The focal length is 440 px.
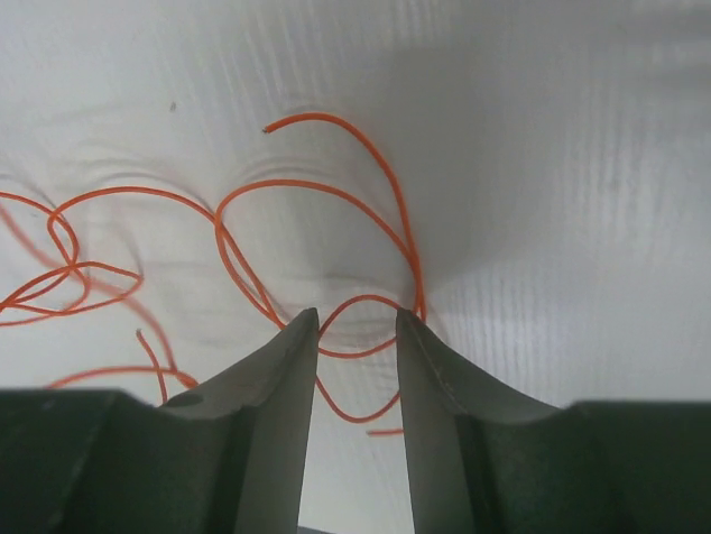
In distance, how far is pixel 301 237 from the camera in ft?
0.522

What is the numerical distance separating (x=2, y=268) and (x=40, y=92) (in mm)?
115

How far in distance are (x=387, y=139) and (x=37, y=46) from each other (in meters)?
0.126

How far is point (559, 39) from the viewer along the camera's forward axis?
0.106 meters

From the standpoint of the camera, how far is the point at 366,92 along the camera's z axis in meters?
0.126

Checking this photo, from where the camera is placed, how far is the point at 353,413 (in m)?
0.203

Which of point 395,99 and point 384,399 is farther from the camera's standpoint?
point 384,399

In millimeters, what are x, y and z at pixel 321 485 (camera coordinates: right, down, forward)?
(-19, 124, 246)

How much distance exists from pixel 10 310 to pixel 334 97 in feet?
0.769

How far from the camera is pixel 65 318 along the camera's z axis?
9.20 inches

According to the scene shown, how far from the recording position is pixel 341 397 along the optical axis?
0.200m

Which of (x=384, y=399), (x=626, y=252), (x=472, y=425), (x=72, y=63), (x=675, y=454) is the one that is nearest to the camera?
(x=675, y=454)

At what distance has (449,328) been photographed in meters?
0.161

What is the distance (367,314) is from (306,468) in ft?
0.402

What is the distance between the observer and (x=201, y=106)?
0.471ft

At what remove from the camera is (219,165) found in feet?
0.503

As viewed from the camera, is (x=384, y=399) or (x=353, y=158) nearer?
(x=353, y=158)

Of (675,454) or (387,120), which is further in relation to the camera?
(387,120)

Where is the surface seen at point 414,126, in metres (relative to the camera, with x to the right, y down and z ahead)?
(0.017, -0.041, 0.127)

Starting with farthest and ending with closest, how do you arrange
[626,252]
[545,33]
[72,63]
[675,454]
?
[72,63]
[626,252]
[545,33]
[675,454]

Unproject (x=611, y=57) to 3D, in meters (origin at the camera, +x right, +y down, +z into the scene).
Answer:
(0.062, -0.050, 0.104)

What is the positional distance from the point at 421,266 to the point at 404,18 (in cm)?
7.5
